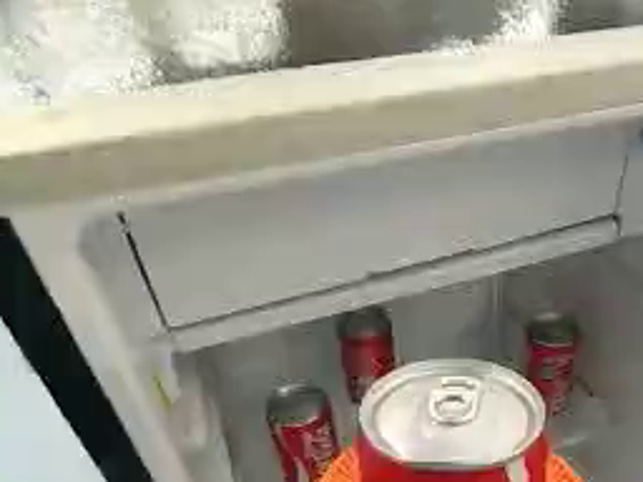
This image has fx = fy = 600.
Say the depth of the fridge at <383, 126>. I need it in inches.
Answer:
About 11 inches.
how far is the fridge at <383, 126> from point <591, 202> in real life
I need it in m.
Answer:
~0.24 meters
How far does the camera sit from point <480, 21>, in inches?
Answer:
14 inches or so.
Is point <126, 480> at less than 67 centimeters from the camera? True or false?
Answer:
true
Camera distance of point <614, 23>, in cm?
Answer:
The depth is 35 centimeters.
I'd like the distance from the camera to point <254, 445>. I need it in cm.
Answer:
Looks like 60 centimeters.
